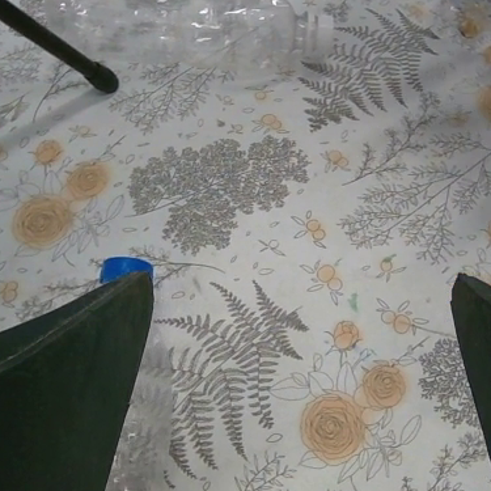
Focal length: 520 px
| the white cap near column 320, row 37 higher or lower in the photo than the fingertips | Higher. |
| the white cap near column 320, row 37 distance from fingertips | 287 millimeters. |
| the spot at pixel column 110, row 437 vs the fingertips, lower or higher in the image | Lower. |
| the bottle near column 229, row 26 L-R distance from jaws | 68 millimeters left. |
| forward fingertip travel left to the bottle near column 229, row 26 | 328 millimeters. |
